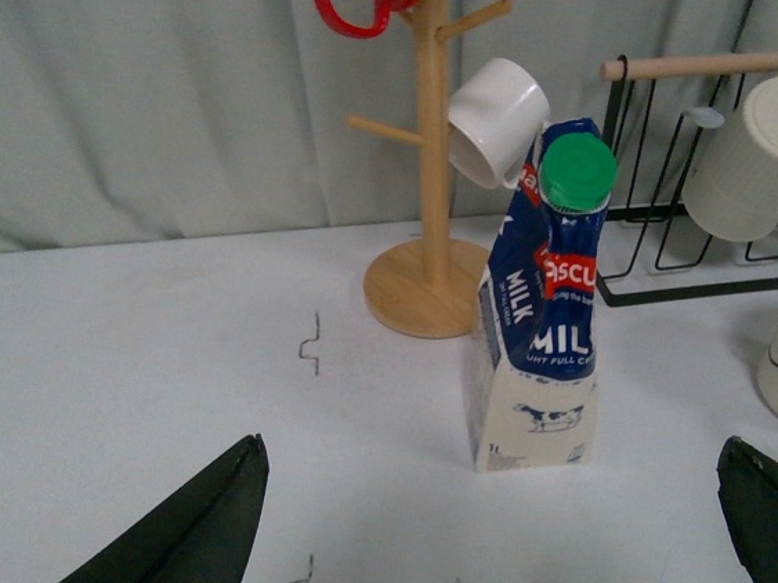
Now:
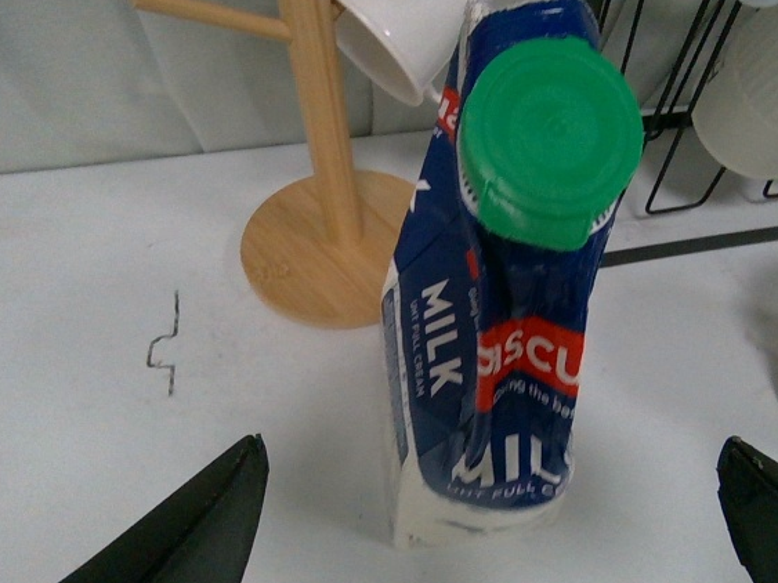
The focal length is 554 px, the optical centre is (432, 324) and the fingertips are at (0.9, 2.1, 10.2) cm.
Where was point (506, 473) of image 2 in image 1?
[559, 347]
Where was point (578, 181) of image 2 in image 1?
[589, 184]
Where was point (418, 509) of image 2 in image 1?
[504, 396]
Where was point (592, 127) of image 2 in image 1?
[595, 165]
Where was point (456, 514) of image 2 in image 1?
[528, 392]
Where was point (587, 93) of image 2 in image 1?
[593, 152]
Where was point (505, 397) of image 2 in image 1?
[558, 300]
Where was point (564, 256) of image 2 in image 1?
[585, 218]
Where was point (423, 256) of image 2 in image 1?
[507, 259]
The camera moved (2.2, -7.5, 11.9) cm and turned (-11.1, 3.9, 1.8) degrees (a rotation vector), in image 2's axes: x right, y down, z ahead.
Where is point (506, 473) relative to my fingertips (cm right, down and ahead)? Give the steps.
In image 1: (559, 347)
Lens distortion: small
Without the rotation = (559, 347) rotated by (11.1, -3.9, -1.8) degrees = (520, 236)
Disparity in y = 236 - 473 = -237 px
Pixels from centre = 236 - 324 = -88 px
Depth = (focal length * move down - pixels from centre * move ahead) / disparity = (554 * (-7.5) - (-88) * 11.9) / (-237) = (-4155 - (-1047.2)) / (-237) = -3107.8 / (-237) = 13.1 cm
Right of the camera = (x - centre x) * depth / focal length = (506 - 432) * 13.1 / 554 = 1.7 cm
Down from the camera = (y - centre y) * depth / focal length = (473 - 324) * 13.1 / 554 = 3.5 cm
Offset = (right, down, depth) - fingertips = (1.7, 3.5, 13.1) - (0.9, 2.1, 10.2) = (0.8, 1.4, 2.9) cm
Would closing now pinch that exact spot? no
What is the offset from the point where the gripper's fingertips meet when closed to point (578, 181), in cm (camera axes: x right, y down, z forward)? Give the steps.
In image 1: (589, 184)
Lens distortion: small
Without the rotation = (589, 184) rotated by (11.1, -3.9, -1.8) degrees = (552, 61)
Disparity in y = 61 - 181 = -120 px
Pixels from centre = 61 - 324 = -263 px
Depth = (focal length * move down - pixels from centre * move ahead) / disparity = (554 * (-7.5) - (-263) * 11.9) / (-120) = (-4155 - (-3129.7)) / (-120) = -1025.3 / (-120) = 8.5 cm
Right of the camera = (x - centre x) * depth / focal length = (578 - 432) * 8.5 / 554 = 2.2 cm
Down from the camera = (y - centre y) * depth / focal length = (181 - 324) * 8.5 / 554 = -2.2 cm
Offset = (right, down, depth) - fingertips = (2.2, -2.2, 8.5) - (0.9, 2.1, 10.2) = (1.3, -4.3, -1.7) cm
Would closing now pinch that exact spot? no
